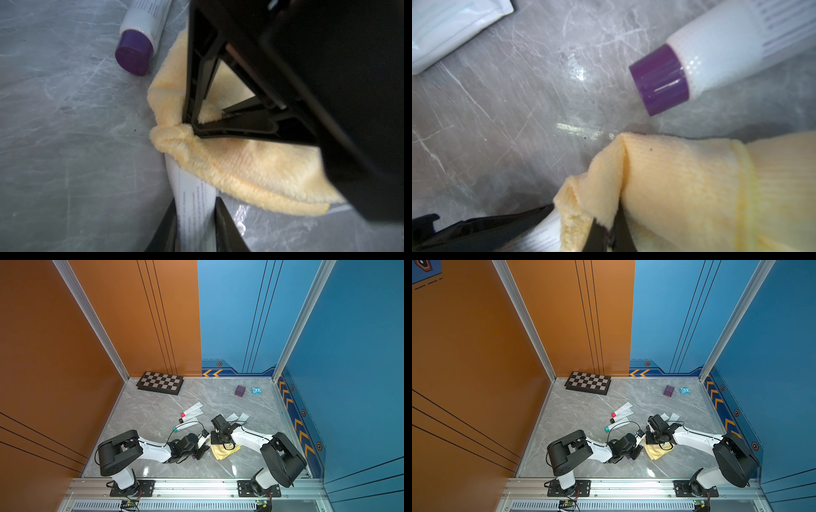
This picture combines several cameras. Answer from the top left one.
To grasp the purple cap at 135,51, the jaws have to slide left.
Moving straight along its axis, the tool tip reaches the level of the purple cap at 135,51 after 57 mm.
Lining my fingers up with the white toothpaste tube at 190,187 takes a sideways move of 5 mm to the left.
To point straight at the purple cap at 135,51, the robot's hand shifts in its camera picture up.
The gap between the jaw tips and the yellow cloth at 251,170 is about 42 mm.
